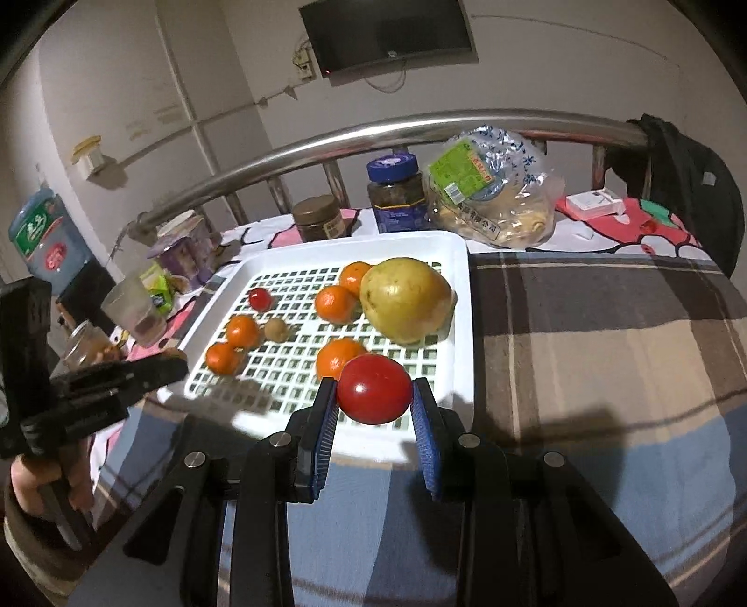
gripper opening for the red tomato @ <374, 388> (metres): 0.030
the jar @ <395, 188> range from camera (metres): 0.311
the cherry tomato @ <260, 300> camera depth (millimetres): 320
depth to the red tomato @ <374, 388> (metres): 0.105
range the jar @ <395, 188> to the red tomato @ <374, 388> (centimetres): 26.9
